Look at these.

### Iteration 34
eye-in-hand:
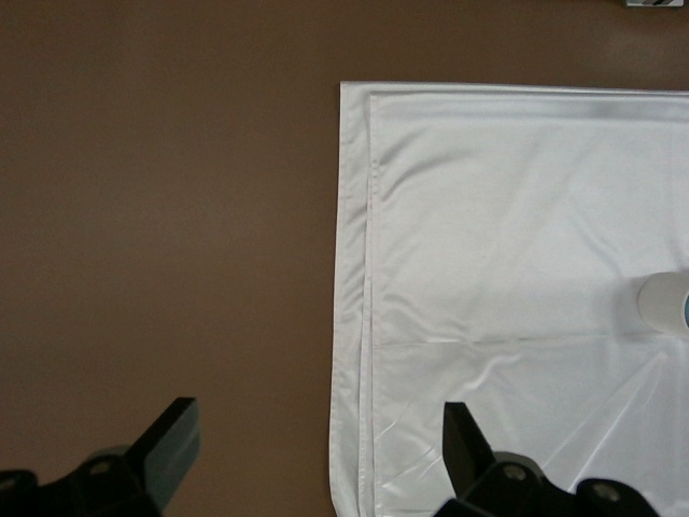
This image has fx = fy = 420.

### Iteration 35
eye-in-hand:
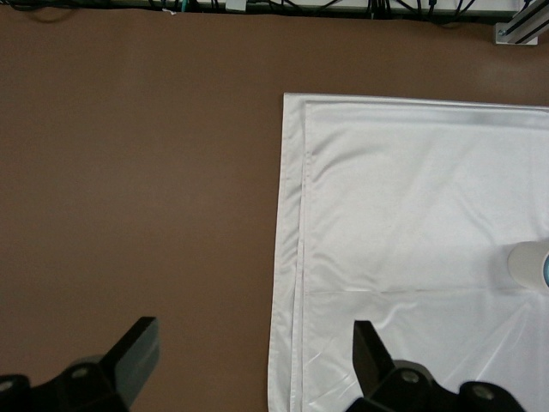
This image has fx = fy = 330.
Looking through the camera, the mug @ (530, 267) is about 22.3 inches away.
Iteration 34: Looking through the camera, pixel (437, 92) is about 23.0 inches away.
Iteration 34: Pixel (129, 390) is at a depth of 23.2 inches.
